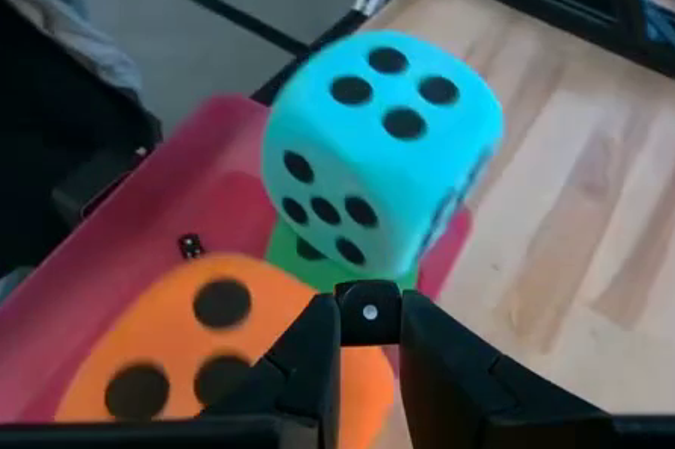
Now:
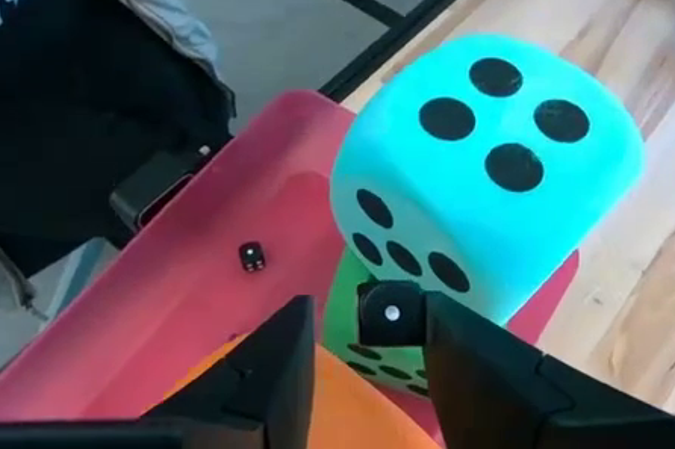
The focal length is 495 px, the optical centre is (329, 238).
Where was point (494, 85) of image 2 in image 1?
[386, 66]
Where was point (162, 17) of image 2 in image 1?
[85, 47]
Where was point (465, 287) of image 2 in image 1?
[374, 222]
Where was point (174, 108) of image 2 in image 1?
[101, 132]
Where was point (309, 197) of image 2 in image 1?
[241, 194]
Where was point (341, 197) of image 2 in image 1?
[270, 163]
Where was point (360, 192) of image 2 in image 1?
[286, 154]
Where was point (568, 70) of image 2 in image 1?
[442, 55]
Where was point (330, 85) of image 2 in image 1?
[253, 97]
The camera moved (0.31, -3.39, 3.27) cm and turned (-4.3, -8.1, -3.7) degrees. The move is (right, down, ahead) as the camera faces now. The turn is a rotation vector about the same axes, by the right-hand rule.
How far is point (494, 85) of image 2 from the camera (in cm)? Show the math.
Same point in image 1: (386, 66)
Lens distortion: small
Without the rotation = (386, 66) rotated by (4.3, 8.1, 3.7) degrees = (474, 24)
Shift in y = 24 - 85 = -61 px
Pixels from centre = 24 - 238 = -214 px
Depth = (focal length · move down - pixels from centre · move ahead) / shift = (495 · (-3.39) - (-214) · 3.27) / (-61) = (-1678.05 - (-699.78)) / (-61) = -978.27 / (-61) = 16.0 cm
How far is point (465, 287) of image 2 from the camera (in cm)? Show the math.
Same point in image 1: (374, 222)
Lens distortion: small
Without the rotation = (374, 222) rotated by (4.3, 8.1, 3.7) degrees = (449, 189)
Shift in y = 189 - 287 = -98 px
Pixels from centre = 189 - 238 = -49 px
Depth = (focal length · move down - pixels from centre · move ahead) / shift = (495 · (-3.39) - (-49) · 3.27) / (-98) = (-1678.05 - (-160.23)) / (-98) = -1517.82 / (-98) = 15.5 cm
